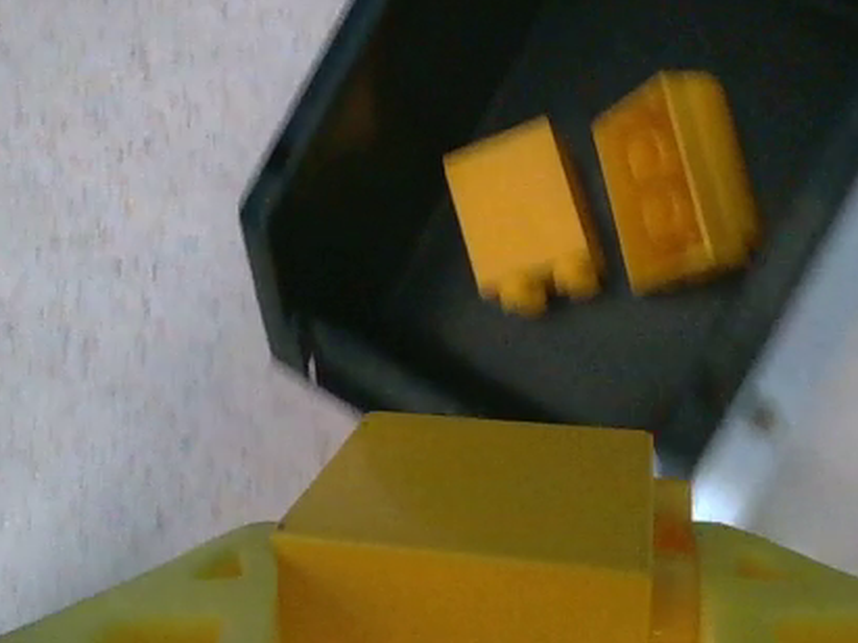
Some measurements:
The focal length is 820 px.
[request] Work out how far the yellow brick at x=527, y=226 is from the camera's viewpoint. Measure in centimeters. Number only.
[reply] 21.9
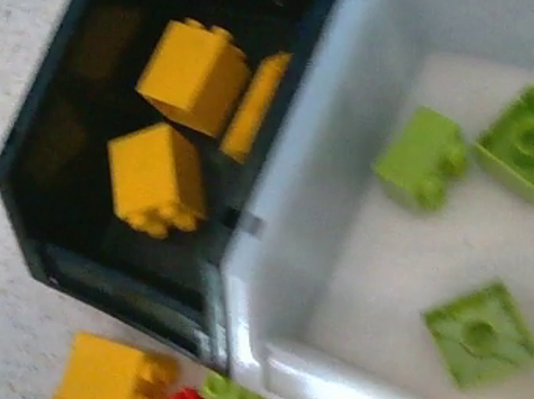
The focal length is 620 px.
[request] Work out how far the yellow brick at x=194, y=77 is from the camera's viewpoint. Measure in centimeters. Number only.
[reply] 28.1
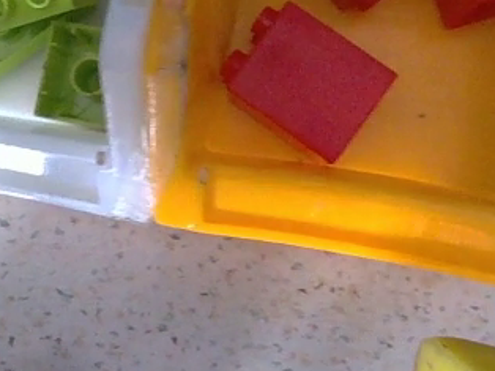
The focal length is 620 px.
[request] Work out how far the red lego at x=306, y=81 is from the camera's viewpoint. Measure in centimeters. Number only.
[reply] 17.7
